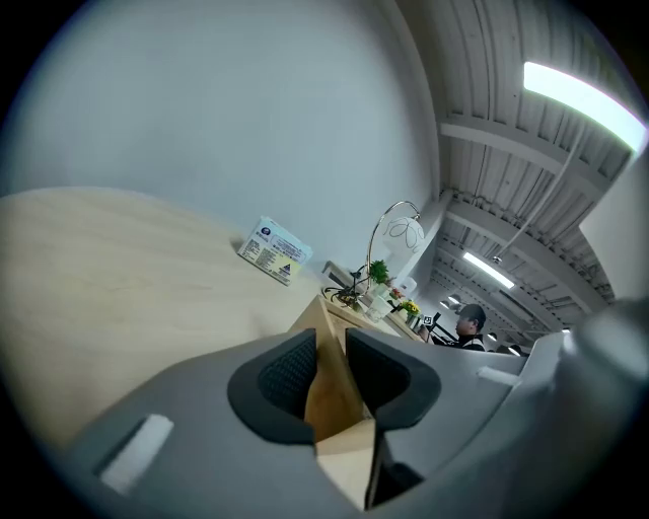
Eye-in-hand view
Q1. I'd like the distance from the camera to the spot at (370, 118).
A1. About 90.9 centimetres

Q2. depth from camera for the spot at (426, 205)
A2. About 233.4 centimetres

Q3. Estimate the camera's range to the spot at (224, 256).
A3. About 25.1 centimetres

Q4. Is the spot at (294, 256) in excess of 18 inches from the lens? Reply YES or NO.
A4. NO

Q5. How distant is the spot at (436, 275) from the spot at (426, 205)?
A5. About 330.7 centimetres

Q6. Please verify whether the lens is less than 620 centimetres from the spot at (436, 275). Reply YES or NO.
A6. YES

